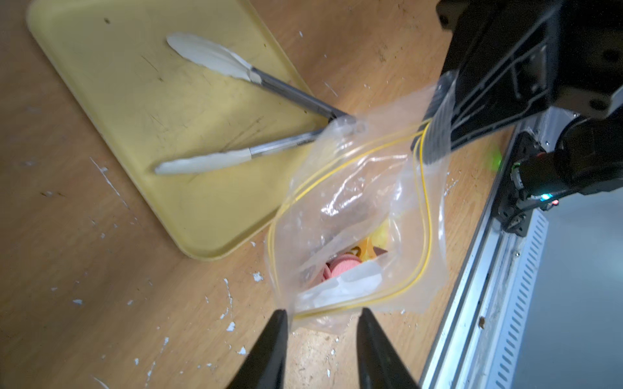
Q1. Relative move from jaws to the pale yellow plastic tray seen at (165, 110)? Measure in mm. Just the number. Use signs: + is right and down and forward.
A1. (-169, -59, 194)

